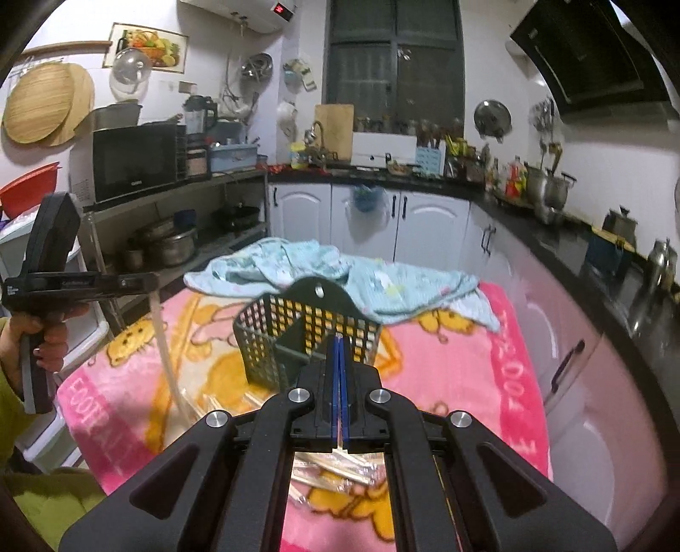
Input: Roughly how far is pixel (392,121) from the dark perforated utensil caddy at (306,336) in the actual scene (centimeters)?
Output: 194.9 centimeters
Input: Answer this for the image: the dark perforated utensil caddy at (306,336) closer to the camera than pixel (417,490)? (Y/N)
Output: N
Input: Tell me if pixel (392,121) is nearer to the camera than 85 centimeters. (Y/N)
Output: N
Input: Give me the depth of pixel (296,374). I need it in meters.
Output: 0.324 meters
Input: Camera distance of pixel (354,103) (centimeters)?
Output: 181.3 centimeters
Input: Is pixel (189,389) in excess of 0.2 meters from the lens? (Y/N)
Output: Y
